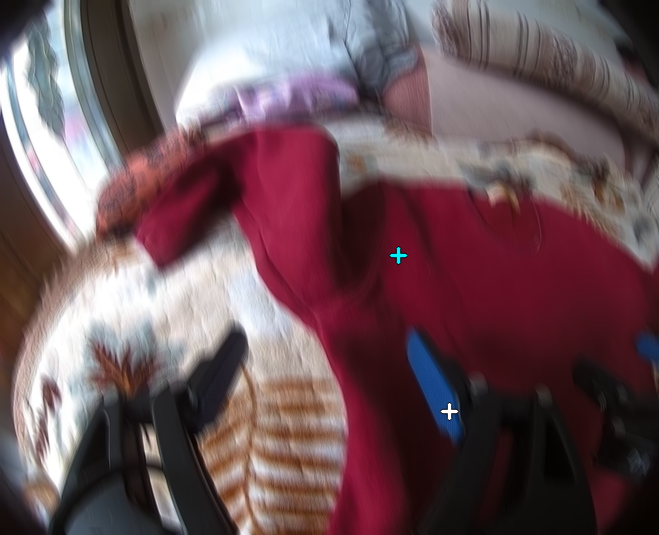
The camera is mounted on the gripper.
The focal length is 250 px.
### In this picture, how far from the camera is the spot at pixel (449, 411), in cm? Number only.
6.6

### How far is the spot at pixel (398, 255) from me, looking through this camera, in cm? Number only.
20.0

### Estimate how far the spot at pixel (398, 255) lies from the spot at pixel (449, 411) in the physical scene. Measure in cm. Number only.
14.7

